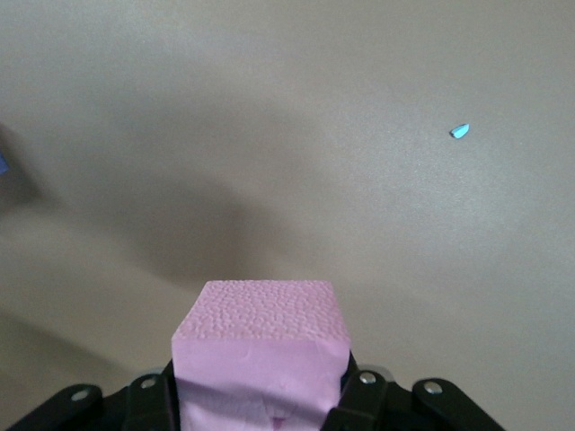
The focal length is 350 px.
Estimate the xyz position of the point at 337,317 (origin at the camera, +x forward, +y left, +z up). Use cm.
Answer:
(13.2, -1.8, -3.8)

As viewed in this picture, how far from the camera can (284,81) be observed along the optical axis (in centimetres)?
24.3

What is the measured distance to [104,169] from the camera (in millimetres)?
262

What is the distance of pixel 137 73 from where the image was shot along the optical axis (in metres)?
0.246

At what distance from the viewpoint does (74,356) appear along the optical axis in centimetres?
30.0

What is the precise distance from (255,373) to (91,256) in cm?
22.4

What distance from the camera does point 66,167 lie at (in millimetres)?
263

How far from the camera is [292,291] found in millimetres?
158

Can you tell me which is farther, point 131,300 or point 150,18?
point 131,300

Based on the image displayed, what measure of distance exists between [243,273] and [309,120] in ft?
0.418

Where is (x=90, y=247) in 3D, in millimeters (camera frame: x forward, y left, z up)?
(277, 160, -24)

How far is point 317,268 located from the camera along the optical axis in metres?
0.273

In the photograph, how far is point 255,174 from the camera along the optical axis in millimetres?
259

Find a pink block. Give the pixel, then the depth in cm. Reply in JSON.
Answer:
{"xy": [260, 337], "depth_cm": 11.3}

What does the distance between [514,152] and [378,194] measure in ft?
0.330

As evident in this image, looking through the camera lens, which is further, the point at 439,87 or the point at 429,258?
the point at 429,258

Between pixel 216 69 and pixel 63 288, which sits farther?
pixel 63 288

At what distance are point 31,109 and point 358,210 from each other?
25.3 centimetres
